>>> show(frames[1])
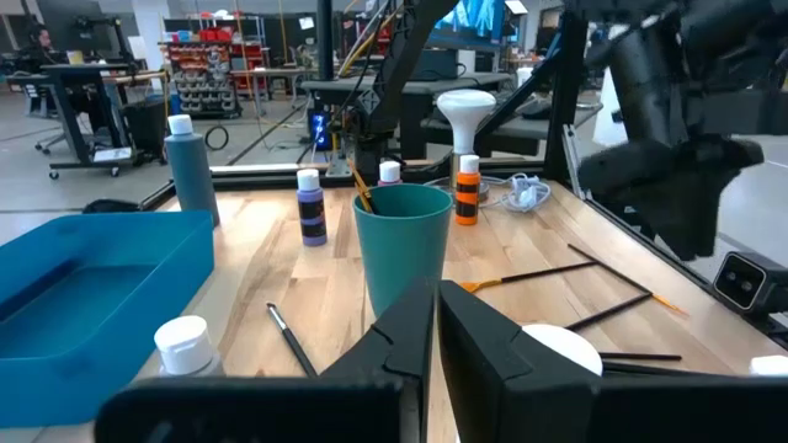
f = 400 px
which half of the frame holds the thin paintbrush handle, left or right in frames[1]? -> Right.
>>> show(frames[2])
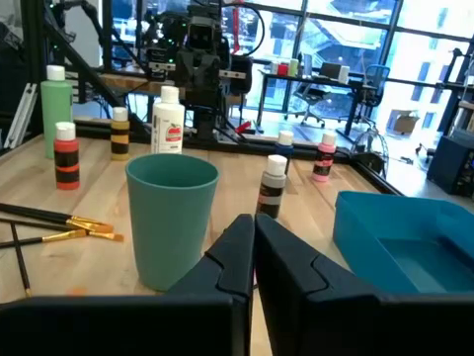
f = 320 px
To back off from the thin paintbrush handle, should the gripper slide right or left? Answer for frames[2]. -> Right.
